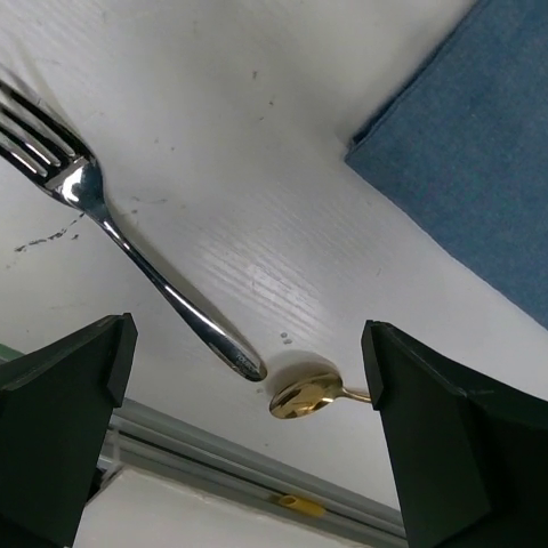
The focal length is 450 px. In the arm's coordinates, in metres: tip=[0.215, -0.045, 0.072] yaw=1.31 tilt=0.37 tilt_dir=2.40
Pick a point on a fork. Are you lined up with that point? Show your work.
Fork: at (51, 156)
Going straight down, the gripper lands at: (226, 241)
Offset right in the picture ≈ -0.065 m
Offset up in the picture ≈ 0.043 m
Picture right, in the arm's axes = (cos(yaw), sin(yaw)) = (cos(1.31), sin(1.31)) = (0.258, 0.966)
Picture up, in the arm's axes = (-sin(yaw), cos(yaw)) = (-0.966, 0.258)
Move = offset right × picture right + offset up × picture up = -0.065 × (0.258, 0.966) + 0.043 × (-0.966, 0.258) = (-0.058, -0.052) m
New position = tip + move = (0.215, -0.045) + (-0.058, -0.052) = (0.157, -0.097) m
Distance to move = √((-0.058)² + (-0.052)²) = 0.078 m
Lined up (within 0.02 m)? 0.078 ≥ 0.02, so no
